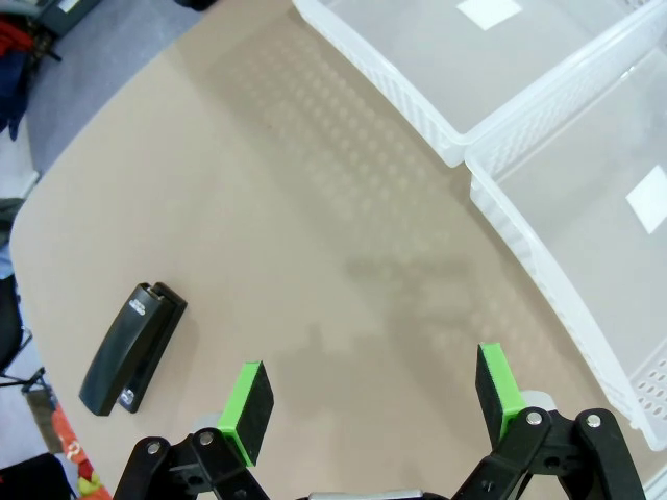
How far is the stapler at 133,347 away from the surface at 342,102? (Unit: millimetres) 243 mm
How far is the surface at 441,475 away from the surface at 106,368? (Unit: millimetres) 258 mm
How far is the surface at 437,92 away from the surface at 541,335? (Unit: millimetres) 192 mm
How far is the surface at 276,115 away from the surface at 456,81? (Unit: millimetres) 144 mm
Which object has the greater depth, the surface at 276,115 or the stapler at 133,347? the surface at 276,115
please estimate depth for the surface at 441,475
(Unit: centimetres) 23.3 cm
